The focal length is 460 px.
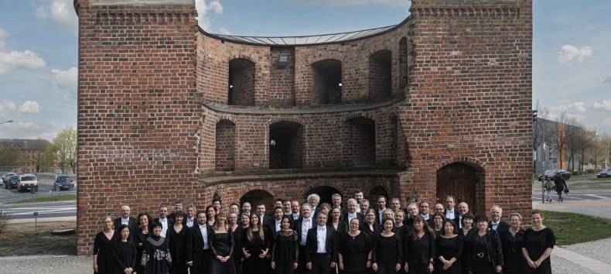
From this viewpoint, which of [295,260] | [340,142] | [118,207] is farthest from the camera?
[340,142]

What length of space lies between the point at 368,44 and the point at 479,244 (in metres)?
9.35

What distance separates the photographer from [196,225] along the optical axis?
23.1 feet

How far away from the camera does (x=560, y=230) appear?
13.4 m

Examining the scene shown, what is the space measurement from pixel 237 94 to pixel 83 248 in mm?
7047

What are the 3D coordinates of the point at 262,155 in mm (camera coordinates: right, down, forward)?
(-1386, 587, 14750)

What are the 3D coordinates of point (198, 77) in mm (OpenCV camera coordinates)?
(-3200, -1767, 13648)

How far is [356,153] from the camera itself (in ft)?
48.7

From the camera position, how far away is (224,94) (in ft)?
48.6

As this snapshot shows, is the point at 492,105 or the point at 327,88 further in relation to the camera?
the point at 327,88

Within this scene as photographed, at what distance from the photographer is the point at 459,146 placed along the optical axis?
11523 millimetres

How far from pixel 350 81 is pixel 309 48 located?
71.0 inches

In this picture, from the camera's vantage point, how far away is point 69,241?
1241cm

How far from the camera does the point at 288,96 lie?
15500mm

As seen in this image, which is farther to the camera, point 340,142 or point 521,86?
point 340,142

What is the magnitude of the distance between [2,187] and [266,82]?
1586 inches

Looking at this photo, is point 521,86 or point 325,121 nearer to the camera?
point 521,86

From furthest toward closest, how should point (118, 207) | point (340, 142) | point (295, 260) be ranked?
point (340, 142) → point (118, 207) → point (295, 260)

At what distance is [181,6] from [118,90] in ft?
8.20

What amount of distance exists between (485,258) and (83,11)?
10.0 m

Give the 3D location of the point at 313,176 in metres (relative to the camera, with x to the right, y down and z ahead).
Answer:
(0.25, 1.18, 13.80)

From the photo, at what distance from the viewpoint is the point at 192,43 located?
36.2 feet

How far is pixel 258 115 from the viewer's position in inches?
577
